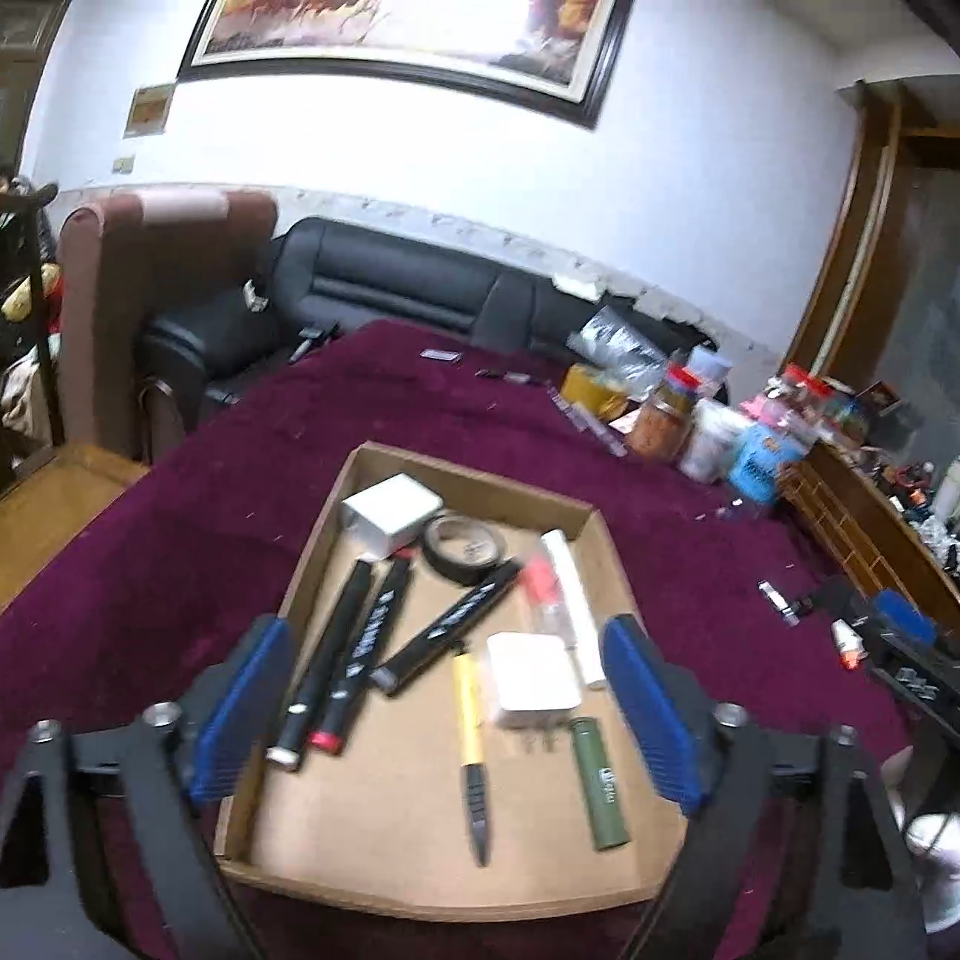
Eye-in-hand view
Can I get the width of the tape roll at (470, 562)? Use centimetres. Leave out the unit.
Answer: 5.4
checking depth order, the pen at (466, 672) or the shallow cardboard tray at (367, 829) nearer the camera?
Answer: shallow cardboard tray
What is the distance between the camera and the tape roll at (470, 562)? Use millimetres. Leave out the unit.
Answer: 293
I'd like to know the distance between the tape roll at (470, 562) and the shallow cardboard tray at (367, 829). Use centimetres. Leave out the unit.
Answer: 17.7
